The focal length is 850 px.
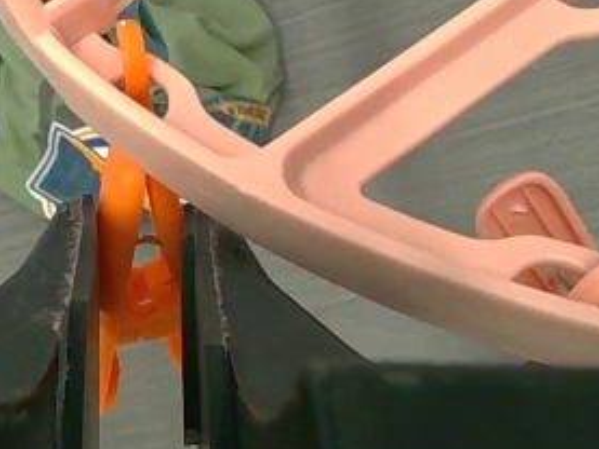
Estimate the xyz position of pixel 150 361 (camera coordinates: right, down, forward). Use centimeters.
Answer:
(-10.1, 9.1, 57.1)

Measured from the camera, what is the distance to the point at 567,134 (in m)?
0.554

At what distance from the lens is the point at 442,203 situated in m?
0.558

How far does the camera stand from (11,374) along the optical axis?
0.247 ft

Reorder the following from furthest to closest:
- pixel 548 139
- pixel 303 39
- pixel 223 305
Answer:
pixel 303 39, pixel 548 139, pixel 223 305

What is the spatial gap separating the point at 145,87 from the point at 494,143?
467 millimetres

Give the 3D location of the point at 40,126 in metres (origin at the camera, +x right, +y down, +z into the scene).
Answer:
(-0.184, -0.069, 0.578)

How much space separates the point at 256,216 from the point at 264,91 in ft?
1.514

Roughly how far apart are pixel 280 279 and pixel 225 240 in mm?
443

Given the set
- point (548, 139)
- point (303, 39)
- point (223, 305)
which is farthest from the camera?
point (303, 39)

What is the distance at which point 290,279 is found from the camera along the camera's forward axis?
56.6 centimetres

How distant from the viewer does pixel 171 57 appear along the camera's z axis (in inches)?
21.18

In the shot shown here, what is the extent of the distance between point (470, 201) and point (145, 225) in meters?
0.435

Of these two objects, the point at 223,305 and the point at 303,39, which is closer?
the point at 223,305

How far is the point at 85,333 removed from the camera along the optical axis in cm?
8.9

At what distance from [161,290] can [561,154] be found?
0.456 m

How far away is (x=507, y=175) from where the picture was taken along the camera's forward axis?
1.828 ft

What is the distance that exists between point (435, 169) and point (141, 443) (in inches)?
10.23

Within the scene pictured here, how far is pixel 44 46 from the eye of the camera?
0.116 metres

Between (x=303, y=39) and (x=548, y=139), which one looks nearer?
(x=548, y=139)

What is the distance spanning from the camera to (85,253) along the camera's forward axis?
0.118 metres

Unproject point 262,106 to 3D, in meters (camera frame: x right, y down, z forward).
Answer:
(-0.026, -0.080, 0.574)
